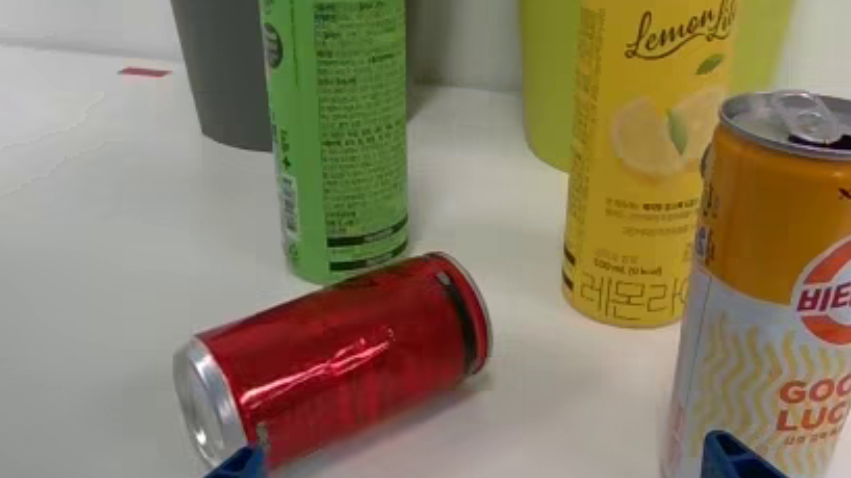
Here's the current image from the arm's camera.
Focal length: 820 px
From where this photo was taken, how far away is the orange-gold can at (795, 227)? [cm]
21.2 cm
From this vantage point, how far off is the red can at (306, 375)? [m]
0.264 m
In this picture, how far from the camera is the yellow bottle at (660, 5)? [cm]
30.2 cm
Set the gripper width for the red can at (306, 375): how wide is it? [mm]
50 mm
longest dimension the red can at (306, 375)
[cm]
10.9 cm
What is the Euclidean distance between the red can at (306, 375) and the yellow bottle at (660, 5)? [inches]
7.2 in
